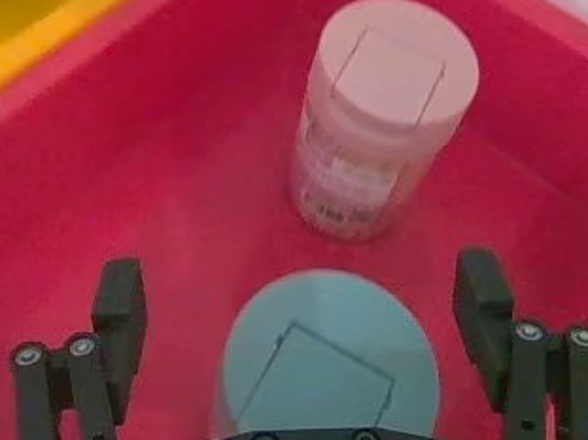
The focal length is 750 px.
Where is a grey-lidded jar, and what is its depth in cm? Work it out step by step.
Location: (328, 369)
Endpoints: (226, 350), (432, 354)
Apparent size = √((432 − 226)² + (354 − 350)²) = 206 px
Actual size ≈ 4.8 cm
Depth = focal length × actual size / apparent size = 750 × 4.8 / 206 = 17.5 cm
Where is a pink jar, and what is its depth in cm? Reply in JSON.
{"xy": [380, 116], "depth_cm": 21.3}
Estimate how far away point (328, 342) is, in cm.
16.9
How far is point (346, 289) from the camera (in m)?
0.178
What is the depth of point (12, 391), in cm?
23.4
